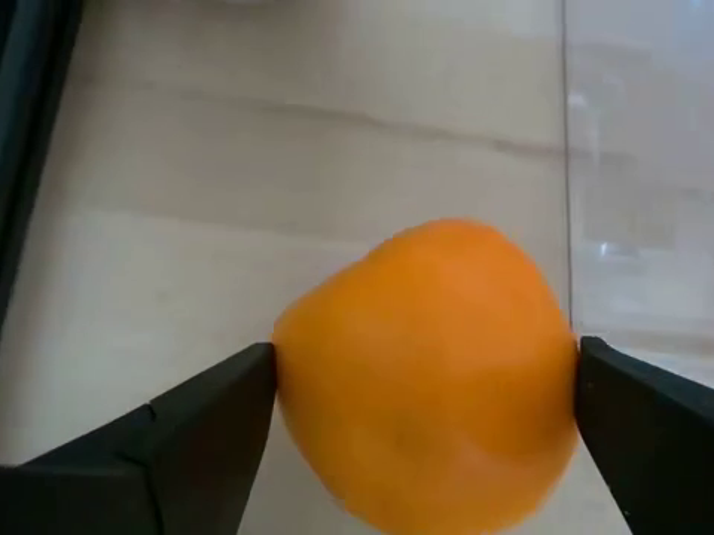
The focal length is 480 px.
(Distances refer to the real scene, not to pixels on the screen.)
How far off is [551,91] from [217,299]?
136 mm

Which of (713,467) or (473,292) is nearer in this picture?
(713,467)

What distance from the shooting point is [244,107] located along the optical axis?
0.165 meters

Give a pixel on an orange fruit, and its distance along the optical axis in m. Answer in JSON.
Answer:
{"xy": [430, 370], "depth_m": 0.093}

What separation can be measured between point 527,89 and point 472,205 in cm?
4.8

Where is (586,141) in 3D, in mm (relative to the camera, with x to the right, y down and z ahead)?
(82, -45, 169)

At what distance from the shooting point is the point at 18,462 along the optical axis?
14.1cm

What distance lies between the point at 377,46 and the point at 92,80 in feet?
0.314

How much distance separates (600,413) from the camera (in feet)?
0.292

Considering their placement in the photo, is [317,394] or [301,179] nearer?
[317,394]

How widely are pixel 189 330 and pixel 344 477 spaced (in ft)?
0.246

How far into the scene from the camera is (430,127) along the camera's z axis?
16.6 cm

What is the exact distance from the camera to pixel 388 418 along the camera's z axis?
9.5 cm

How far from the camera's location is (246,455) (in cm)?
8.9

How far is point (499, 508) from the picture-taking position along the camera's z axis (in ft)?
0.320

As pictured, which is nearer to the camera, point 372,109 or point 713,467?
point 713,467

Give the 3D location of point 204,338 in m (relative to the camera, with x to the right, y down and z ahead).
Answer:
(-0.047, 0.022, 0.151)

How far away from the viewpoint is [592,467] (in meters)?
0.161
